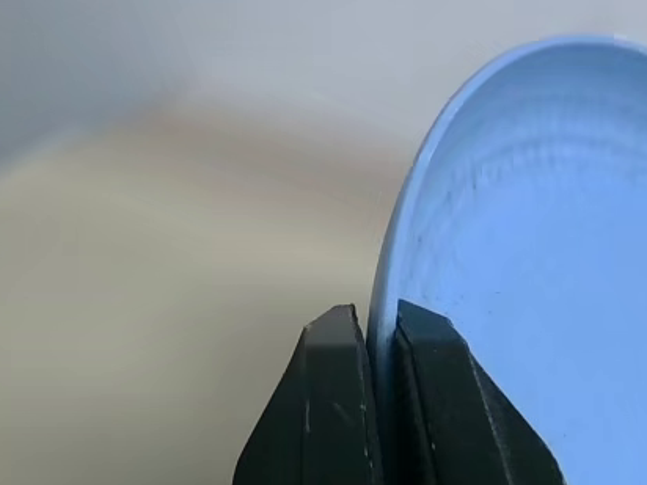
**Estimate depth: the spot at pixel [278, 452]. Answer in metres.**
0.06 m.

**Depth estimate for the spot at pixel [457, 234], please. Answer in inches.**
5 in.

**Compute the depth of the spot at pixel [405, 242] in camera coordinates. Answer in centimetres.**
10 cm.

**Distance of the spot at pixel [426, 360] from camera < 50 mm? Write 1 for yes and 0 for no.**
0

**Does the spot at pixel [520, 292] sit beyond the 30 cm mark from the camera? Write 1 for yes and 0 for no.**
0

